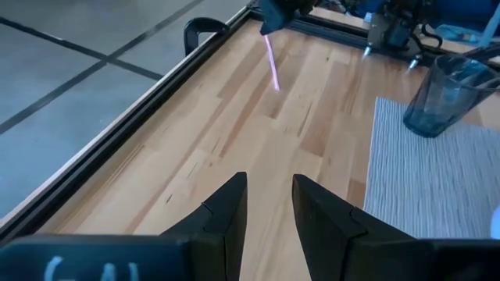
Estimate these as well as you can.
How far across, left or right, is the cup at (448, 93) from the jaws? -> Best guess: 27.7 cm right.
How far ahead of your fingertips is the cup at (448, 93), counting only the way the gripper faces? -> Something like 27.4 cm.
